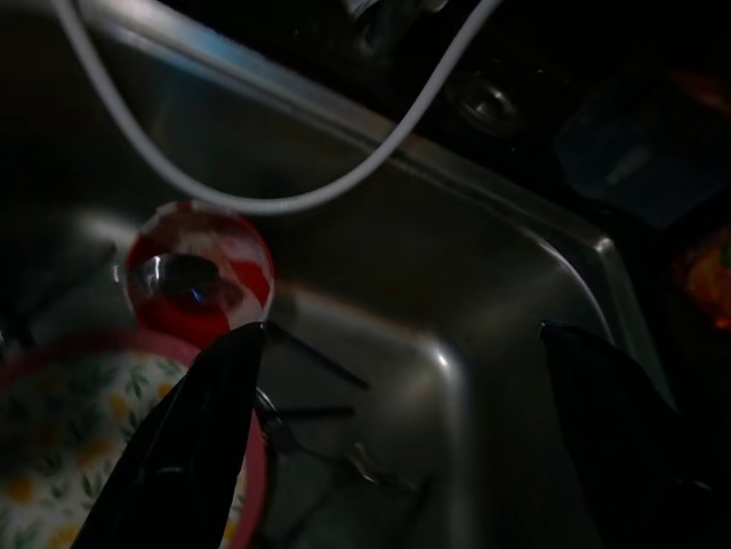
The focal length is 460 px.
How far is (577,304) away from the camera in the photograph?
380 millimetres

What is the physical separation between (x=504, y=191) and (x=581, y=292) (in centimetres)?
10.5

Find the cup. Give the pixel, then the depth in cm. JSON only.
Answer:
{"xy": [198, 276], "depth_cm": 41.0}

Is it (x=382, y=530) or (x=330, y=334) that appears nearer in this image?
(x=382, y=530)

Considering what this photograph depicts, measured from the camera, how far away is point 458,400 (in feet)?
1.52

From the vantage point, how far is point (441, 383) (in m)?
0.47

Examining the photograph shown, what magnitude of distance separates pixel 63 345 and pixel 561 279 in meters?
0.39

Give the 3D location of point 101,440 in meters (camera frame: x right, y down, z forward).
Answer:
(-0.187, 0.122, 0.324)

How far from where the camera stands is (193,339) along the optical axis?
0.40 meters

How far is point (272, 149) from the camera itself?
0.36m

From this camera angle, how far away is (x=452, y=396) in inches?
18.40

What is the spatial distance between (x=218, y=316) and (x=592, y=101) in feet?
1.24

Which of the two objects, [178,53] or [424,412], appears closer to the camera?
[178,53]

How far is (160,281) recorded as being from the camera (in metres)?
0.39

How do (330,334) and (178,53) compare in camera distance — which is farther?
(330,334)

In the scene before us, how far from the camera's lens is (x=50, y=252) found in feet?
1.26

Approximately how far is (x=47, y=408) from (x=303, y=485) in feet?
0.65

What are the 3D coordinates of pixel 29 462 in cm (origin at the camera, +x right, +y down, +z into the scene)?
(-21.9, 12.7, 30.0)
